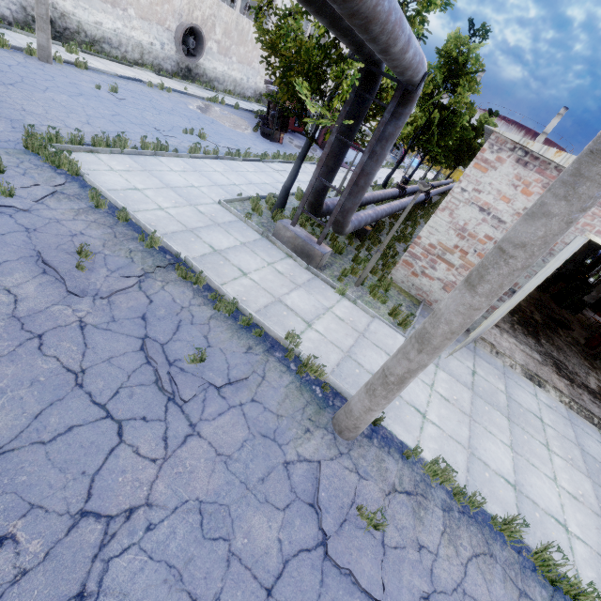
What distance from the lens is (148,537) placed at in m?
3.08

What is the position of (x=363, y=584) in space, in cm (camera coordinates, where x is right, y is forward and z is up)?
(73, 347, -328)

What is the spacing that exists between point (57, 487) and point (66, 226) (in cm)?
491

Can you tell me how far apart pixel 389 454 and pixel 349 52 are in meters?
9.80

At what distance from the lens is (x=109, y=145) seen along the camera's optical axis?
8.99 meters

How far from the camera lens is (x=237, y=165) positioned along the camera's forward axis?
514 inches

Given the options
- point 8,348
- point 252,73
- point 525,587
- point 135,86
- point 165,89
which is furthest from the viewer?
point 252,73

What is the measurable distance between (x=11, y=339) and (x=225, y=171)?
973cm

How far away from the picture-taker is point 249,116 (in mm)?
22812

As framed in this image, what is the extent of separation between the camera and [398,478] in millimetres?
4801

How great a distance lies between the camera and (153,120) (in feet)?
42.3

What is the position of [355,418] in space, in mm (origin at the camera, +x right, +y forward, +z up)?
(844, 4617, -1811)

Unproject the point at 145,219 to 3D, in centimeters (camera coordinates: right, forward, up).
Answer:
(-374, 722, 195)

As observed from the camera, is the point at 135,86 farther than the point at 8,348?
Yes

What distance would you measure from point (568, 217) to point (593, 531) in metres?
6.75

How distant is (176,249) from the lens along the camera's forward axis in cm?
661

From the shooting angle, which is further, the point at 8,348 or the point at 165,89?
the point at 165,89

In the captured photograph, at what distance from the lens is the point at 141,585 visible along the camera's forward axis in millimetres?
2811

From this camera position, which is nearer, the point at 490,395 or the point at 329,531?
the point at 329,531

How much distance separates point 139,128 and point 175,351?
1087cm

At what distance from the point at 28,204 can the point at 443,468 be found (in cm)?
909

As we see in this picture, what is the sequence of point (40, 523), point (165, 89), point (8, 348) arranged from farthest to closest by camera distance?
point (165, 89) → point (8, 348) → point (40, 523)

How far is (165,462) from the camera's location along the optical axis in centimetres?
363
